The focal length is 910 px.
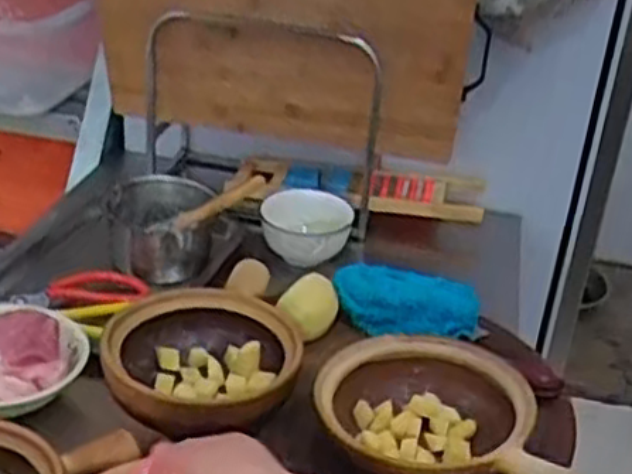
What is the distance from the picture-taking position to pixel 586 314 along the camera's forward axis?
2.582m

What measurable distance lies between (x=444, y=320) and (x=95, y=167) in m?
0.624

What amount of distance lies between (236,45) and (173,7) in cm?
8.7

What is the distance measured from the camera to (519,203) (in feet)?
6.214

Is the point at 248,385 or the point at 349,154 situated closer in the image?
the point at 248,385

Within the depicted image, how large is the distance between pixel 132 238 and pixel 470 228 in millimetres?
504

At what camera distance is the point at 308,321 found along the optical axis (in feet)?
2.983

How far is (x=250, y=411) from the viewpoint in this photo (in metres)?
0.721

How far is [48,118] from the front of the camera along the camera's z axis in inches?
51.71

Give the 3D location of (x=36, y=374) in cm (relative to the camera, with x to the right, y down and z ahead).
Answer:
(-24.8, 12.2, 82.0)

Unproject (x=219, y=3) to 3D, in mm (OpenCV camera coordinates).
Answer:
(-114, -278, 1091)

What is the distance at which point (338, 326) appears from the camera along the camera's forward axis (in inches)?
36.14

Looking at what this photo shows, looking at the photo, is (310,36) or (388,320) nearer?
(388,320)

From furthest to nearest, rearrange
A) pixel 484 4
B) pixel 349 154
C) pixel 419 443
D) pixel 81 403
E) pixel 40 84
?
1. pixel 40 84
2. pixel 349 154
3. pixel 484 4
4. pixel 81 403
5. pixel 419 443

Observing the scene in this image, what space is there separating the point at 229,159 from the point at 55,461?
0.680 metres

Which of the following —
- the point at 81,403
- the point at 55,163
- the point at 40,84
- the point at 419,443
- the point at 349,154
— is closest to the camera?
the point at 419,443

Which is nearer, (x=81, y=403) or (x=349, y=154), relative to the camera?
(x=81, y=403)

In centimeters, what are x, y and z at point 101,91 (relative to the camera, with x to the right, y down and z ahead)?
(-29.5, -20.0, 126.4)

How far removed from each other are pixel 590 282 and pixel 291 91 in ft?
6.386

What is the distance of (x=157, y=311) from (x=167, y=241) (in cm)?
20.9

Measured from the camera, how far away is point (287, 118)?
119.1 cm

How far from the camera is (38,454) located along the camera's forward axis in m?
0.721

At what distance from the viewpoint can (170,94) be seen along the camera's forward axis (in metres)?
1.194
